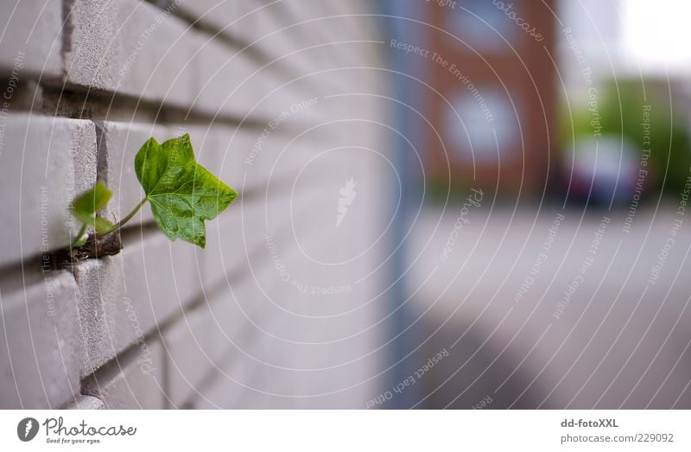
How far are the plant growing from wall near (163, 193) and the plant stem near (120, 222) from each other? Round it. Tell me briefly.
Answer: I'd say 3cm.
